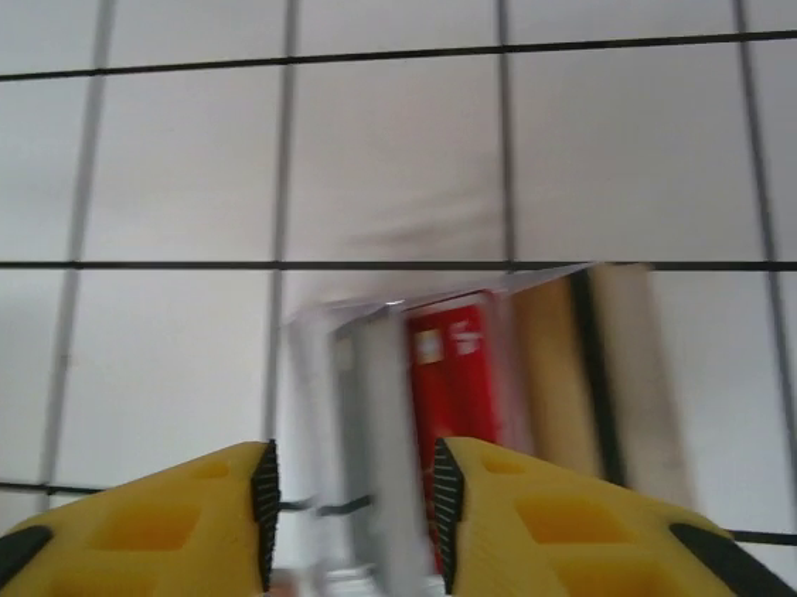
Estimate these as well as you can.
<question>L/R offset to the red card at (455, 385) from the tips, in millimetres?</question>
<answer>33 millimetres to the right, roughly.</answer>
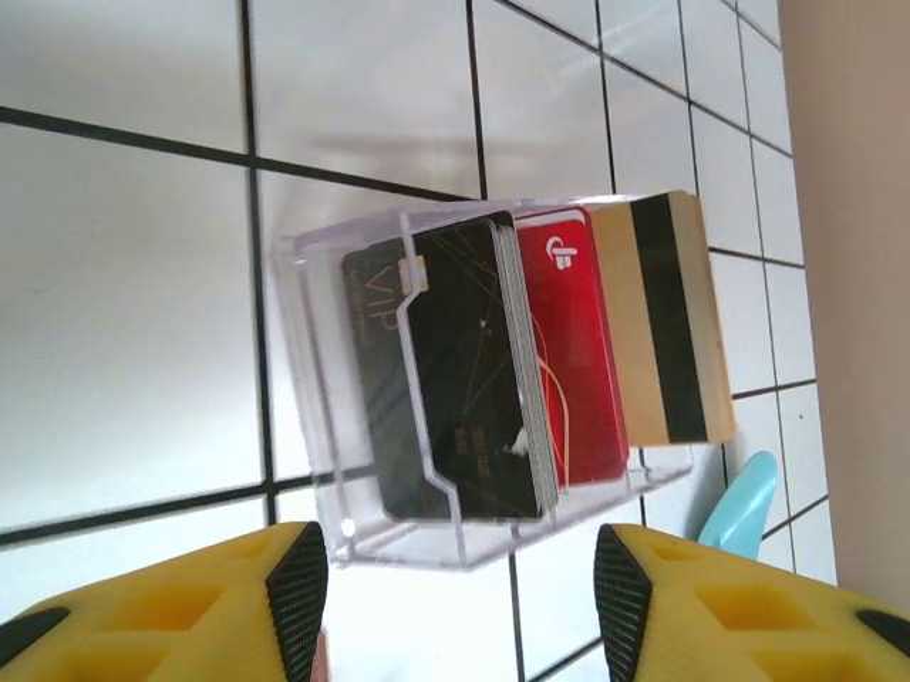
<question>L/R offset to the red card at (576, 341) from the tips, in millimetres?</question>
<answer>38 millimetres to the right, roughly.</answer>
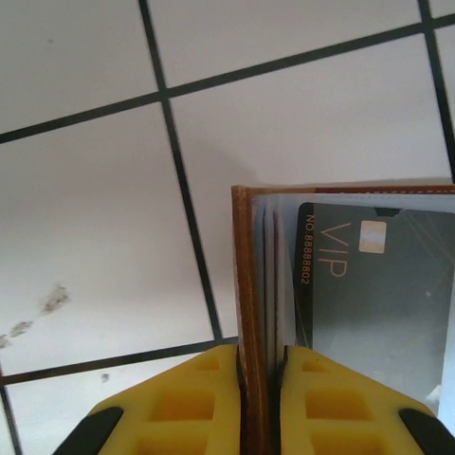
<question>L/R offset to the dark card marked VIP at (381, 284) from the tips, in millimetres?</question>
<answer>42 millimetres to the right, roughly.</answer>
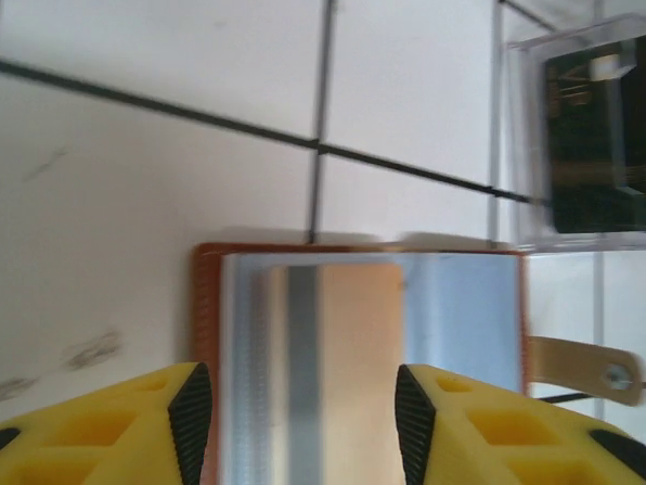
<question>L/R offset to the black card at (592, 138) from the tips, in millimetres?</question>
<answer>139 millimetres to the right, roughly.</answer>
